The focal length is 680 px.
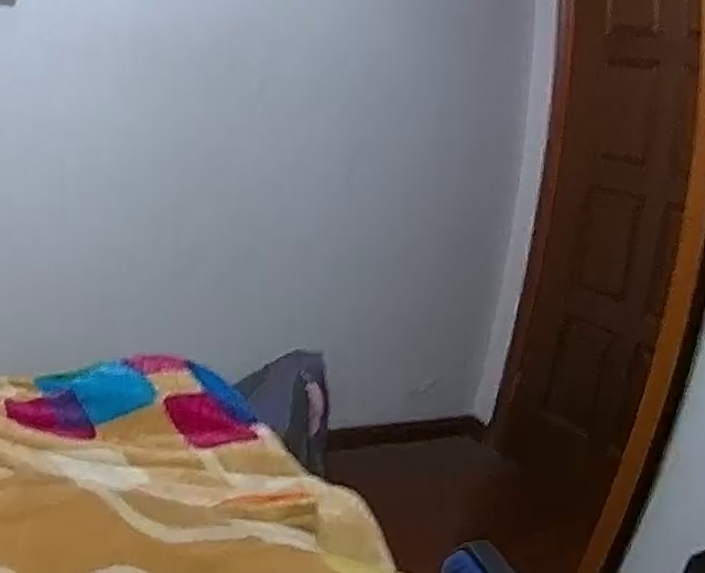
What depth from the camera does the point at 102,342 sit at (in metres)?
1.604

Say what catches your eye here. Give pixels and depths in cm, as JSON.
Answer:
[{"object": "colourful blanket", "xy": [45, 528], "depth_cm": 45.6}, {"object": "wooden door", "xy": [618, 219], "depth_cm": 202.2}]

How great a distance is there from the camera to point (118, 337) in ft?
5.337

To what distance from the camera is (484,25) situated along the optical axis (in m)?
2.112

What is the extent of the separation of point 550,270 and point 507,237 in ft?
0.701

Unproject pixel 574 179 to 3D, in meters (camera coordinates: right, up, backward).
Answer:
(0.754, 0.359, -2.165)

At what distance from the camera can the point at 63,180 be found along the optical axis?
1.457 metres

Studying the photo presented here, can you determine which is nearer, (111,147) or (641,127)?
(111,147)

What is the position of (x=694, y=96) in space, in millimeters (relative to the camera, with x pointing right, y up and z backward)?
(1045, 561, -1771)

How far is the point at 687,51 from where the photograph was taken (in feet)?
5.826

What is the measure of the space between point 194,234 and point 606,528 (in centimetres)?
119.8

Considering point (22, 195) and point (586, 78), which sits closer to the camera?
point (22, 195)

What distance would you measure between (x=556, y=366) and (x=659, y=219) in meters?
0.609

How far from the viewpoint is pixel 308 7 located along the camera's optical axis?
1730 millimetres

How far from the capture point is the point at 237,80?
1.659m

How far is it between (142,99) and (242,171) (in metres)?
0.326

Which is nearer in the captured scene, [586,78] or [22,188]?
[22,188]

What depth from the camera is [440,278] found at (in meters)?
2.231
